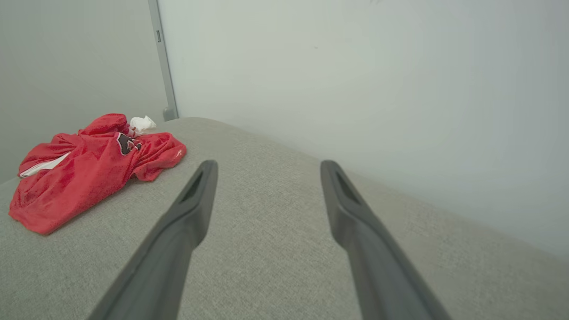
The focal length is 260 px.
Find the garment. Give the pixel, then the depth in cm. Answer: (85,171), 34.9 cm
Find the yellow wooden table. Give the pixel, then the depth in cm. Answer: This photo doesn't show any yellow wooden table.
How far off is point (422,118) from point (490,197) (cm)? Answer: My estimate is 17.8 cm.
